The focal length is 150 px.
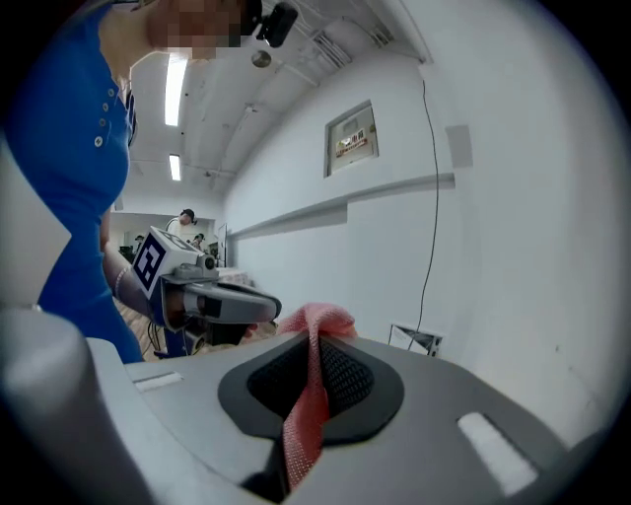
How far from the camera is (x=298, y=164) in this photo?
1.357 metres

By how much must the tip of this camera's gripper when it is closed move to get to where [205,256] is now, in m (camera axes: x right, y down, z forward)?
(-0.141, -0.052, 0.067)

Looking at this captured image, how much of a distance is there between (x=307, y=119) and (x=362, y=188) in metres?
1.169

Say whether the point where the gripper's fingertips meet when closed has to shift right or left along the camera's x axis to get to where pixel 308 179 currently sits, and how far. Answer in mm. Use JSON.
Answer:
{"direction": "left", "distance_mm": 65}

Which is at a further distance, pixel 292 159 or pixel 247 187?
pixel 247 187

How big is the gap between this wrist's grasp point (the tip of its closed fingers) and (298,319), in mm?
12

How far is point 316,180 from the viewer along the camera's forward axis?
1.160 metres

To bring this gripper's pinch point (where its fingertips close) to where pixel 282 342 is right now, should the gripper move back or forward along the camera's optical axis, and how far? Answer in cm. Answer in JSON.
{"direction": "back", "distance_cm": 2.3}

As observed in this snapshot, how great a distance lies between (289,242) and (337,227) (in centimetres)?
69.0

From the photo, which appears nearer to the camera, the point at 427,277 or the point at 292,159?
the point at 427,277

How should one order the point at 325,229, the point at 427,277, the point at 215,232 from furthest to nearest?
the point at 215,232
the point at 325,229
the point at 427,277

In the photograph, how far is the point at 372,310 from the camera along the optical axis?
87.3 centimetres

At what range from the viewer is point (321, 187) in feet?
3.670

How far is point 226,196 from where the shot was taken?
3755 millimetres

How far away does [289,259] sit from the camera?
1681mm

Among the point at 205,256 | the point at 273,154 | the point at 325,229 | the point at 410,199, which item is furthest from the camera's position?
the point at 273,154

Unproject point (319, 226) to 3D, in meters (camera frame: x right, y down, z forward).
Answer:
(0.034, -0.271, 1.343)

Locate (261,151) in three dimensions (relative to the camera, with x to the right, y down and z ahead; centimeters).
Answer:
(-88.2, -169.9, 204.8)

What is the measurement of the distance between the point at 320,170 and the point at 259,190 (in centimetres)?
126.3

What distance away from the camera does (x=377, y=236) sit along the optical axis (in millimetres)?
853

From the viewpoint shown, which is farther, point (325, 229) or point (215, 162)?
point (215, 162)

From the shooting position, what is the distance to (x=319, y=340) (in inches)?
3.83

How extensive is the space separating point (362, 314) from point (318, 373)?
93.5cm

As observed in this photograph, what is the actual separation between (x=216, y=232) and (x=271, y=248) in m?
3.428

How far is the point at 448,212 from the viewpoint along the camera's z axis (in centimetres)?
56.6

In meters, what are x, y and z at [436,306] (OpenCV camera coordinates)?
(0.599, 0.250, 0.605)

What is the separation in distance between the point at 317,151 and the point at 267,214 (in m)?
0.991
